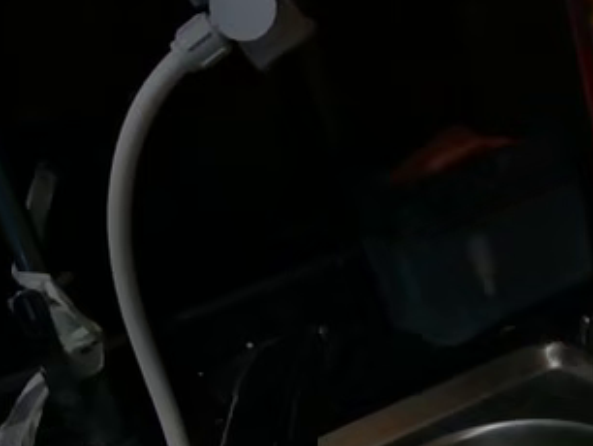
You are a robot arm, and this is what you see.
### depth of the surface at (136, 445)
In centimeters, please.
about 49.2 cm

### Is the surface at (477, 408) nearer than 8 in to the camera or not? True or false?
false

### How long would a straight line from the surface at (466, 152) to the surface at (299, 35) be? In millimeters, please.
about 152 mm

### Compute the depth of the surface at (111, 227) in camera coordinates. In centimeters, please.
about 39.0 cm

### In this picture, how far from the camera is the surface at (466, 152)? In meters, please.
about 0.475 m

